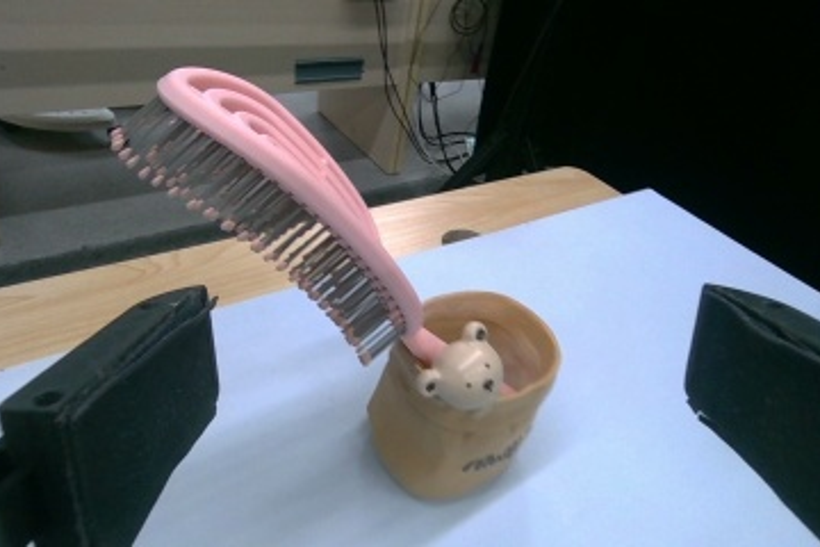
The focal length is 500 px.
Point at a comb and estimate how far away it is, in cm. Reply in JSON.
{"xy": [212, 142], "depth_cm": 12.2}
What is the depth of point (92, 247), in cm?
126.2
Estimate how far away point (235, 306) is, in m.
0.33
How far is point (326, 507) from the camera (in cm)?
23.7
